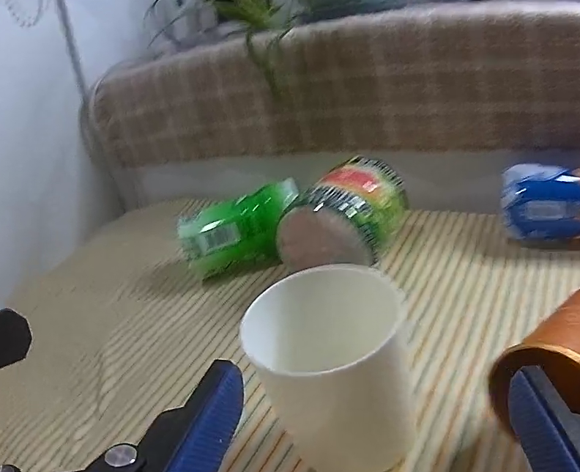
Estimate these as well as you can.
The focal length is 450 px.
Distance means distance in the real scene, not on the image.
[request] What's the distance between point [482, 207] and point [475, 105]?
[reply] 4.2 inches
[request] How far apart are point [29, 392] and point [231, 458] in real space, point to point?
[reply] 8.8 inches
[request] What's the depth of point [482, 207] in this frame?
[reply] 16.7 inches
[request] If you measured from the camera, would point [166, 307] or point [127, 42] be closer?
[reply] point [166, 307]
[request] How far back from the lens is point [475, 105]?
[reply] 14.8 inches
